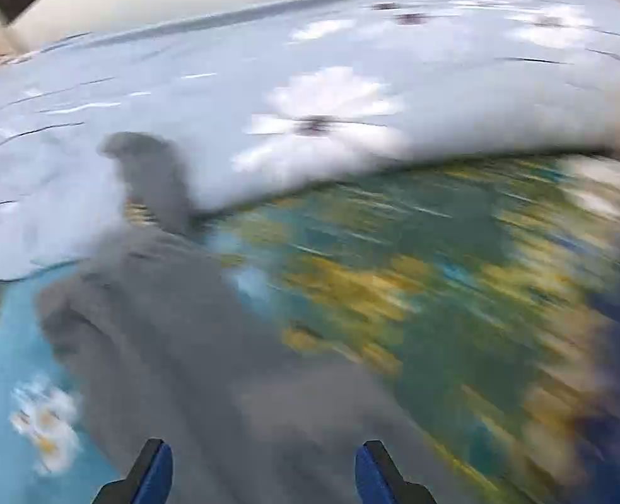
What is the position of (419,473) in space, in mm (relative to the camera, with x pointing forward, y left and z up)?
(196, -70, -126)

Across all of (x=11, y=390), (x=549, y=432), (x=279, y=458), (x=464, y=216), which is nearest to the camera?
(x=549, y=432)

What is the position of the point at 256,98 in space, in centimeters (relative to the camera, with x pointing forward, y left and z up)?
(48.7, 6.4, 20.9)

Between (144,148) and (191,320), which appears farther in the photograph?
(144,148)

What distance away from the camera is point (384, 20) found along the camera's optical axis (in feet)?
1.62

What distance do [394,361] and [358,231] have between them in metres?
0.13

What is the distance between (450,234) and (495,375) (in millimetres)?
127

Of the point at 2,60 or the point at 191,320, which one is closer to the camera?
the point at 191,320

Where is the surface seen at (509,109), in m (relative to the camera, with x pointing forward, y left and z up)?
(0.333, -0.200, 0.152)

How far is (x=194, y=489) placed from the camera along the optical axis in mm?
222

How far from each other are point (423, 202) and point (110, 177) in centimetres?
44.5

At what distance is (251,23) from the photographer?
73.6 cm

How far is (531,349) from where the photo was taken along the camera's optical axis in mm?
226

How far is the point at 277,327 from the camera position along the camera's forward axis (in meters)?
0.30

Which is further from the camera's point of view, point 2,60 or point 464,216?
point 2,60

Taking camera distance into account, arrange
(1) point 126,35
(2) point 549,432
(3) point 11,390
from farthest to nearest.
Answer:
(1) point 126,35, (3) point 11,390, (2) point 549,432

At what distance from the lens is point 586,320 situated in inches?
8.81

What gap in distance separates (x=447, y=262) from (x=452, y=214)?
5.3 centimetres

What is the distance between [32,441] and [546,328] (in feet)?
1.68

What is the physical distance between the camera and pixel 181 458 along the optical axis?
0.24 m

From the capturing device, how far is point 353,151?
0.38 m

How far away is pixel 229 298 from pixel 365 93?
0.27 m

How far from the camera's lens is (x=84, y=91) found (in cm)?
71.2
